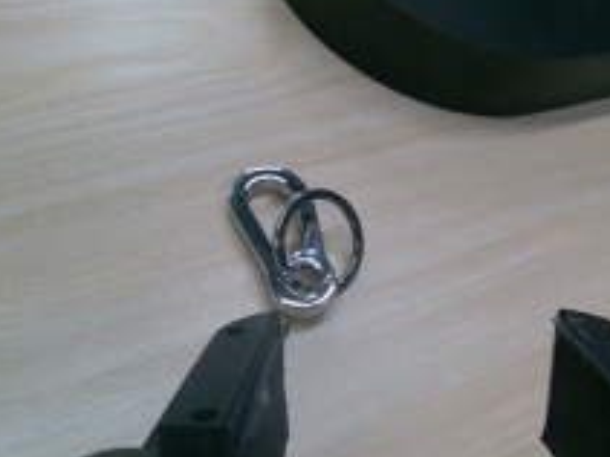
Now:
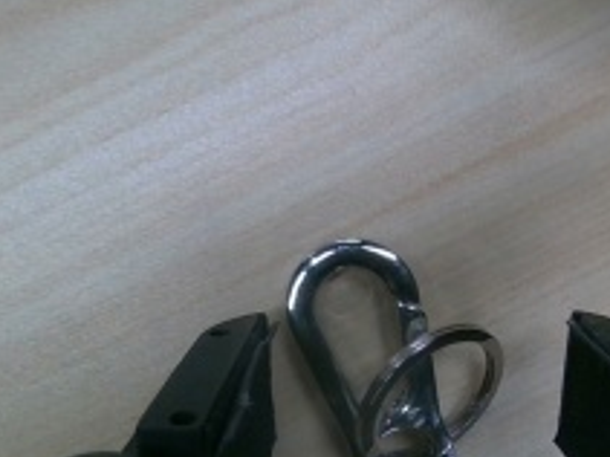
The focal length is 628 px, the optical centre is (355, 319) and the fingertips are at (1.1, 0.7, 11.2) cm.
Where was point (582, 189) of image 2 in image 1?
[401, 175]
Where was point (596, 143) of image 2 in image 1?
[407, 156]
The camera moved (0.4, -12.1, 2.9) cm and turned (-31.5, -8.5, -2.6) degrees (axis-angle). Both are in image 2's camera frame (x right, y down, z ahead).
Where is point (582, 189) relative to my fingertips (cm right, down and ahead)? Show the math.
In image 1: (401, 175)
Lens distortion: small
With the camera's turn undone = (401, 175) rotated by (31.5, 8.5, 2.6) degrees = (554, -303)
Parallax in y = -303 - 189 = -492 px
Pixels from centre = -303 - 319 = -622 px
Depth = (focal length * move down - pixels from centre * move ahead) / parallax = (628 * (-12.1) - (-622) * 2.9) / (-492) = (-7598.8 - (-1803.8)) / (-492) = -5795 / (-492) = 11.8 cm
Right of the camera = (x - centre x) * depth / focal length = (582 - 355) * 11.8 / 628 = 4.3 cm
Down from the camera = (y - centre y) * depth / focal length = (189 - 319) * 11.8 / 628 = -2.4 cm
From the fingertips = (right, down, depth) - fingertips = (4.3, -2.4, 11.8) - (1.1, 0.7, 11.2) = (3.2, -3.1, 0.6) cm
Between the fingers? no
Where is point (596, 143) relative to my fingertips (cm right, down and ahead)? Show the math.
In image 1: (407, 156)
Lens distortion: small
With the camera's turn undone = (407, 156) rotated by (31.5, 8.5, 2.6) degrees = (567, -341)
Parallax in y = -341 - 143 = -484 px
Pixels from centre = -341 - 319 = -660 px
Depth = (focal length * move down - pixels from centre * move ahead) / parallax = (628 * (-12.1) - (-660) * 2.9) / (-484) = (-7598.8 - (-1914)) / (-484) = -5684.8 / (-484) = 11.7 cm
Right of the camera = (x - centre x) * depth / focal length = (596 - 355) * 11.7 / 628 = 4.5 cm
Down from the camera = (y - centre y) * depth / focal length = (143 - 319) * 11.7 / 628 = -3.3 cm
From the fingertips = (right, down, depth) - fingertips = (4.5, -3.3, 11.7) - (1.1, 0.7, 11.2) = (3.4, -4.0, 0.5) cm
Between the fingers? no
